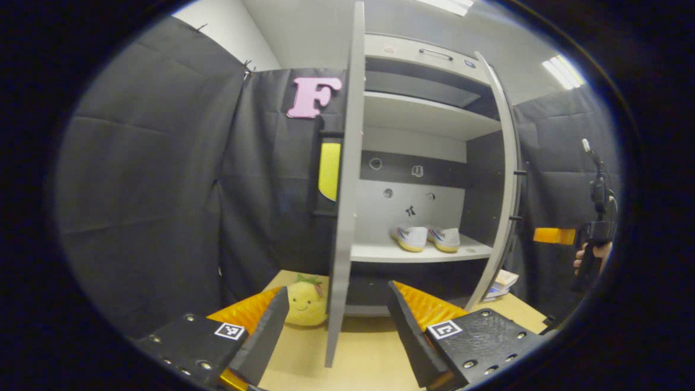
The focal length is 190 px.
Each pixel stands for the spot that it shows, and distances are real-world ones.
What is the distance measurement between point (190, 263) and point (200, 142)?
65.1 cm

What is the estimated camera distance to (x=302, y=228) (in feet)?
3.21

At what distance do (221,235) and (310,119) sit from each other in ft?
2.88

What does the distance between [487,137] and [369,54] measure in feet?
1.70

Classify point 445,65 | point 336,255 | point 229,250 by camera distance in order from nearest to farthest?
point 336,255
point 445,65
point 229,250

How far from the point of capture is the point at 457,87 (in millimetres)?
478

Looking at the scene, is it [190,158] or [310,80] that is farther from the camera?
[310,80]

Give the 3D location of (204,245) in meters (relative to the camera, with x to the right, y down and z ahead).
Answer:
(-0.685, 0.278, 0.695)

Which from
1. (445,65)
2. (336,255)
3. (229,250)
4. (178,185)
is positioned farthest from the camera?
(229,250)

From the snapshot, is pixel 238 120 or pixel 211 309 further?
pixel 238 120

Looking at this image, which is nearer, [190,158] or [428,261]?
[428,261]

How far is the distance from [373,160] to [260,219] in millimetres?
686

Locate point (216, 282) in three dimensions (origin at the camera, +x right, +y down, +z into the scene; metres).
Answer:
(-0.677, 0.526, 0.716)

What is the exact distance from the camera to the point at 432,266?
717 millimetres

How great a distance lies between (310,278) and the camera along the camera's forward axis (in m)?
0.68

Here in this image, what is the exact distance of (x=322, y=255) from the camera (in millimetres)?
1003

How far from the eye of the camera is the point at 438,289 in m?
0.57

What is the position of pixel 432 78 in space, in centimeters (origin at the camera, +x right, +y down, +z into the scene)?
(28.8, -43.2, 46.6)

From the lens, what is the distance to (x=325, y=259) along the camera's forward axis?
3.309 feet

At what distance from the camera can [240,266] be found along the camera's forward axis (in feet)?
2.97

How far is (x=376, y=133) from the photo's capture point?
68.8 centimetres

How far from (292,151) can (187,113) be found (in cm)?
61.0

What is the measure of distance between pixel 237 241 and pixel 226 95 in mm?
973
